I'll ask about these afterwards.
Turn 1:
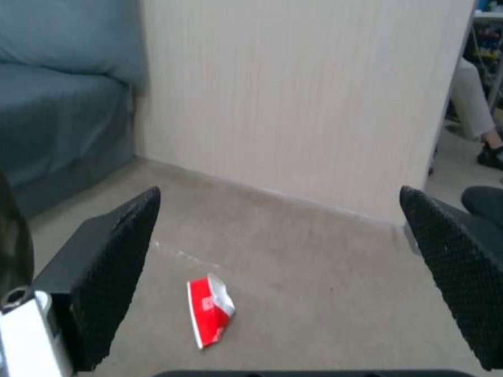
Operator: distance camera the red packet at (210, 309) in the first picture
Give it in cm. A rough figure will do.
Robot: 63
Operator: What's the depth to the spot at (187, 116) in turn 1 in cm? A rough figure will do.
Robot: 117
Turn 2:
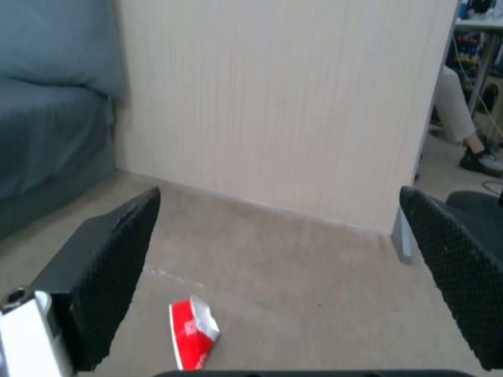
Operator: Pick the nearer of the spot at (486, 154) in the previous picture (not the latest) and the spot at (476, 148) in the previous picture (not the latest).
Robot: spot at (486, 154) in the previous picture (not the latest)
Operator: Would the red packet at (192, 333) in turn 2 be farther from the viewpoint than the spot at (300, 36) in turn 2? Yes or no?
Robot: No
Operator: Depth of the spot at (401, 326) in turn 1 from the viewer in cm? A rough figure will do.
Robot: 69
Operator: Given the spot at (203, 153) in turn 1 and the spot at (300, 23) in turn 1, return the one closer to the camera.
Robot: spot at (300, 23) in turn 1
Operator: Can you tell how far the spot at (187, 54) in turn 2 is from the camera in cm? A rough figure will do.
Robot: 102
